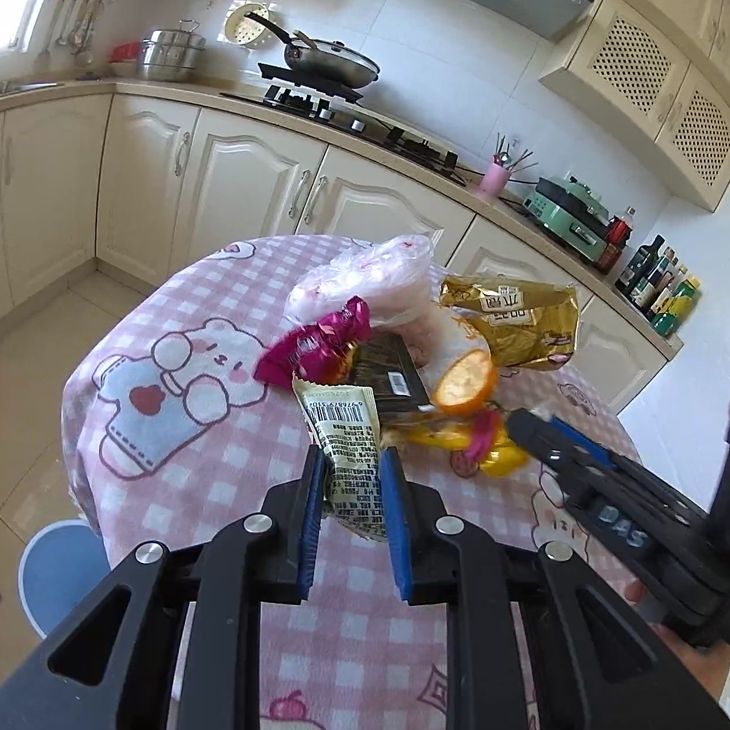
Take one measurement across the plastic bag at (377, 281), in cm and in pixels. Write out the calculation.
Actual span ~ 9.7 cm
Opposite edges: (299, 281), (430, 281)
Apparent span = 430 - 299 = 131 px
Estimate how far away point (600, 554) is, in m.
0.21
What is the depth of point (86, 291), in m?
1.10
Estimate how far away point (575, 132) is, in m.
0.97
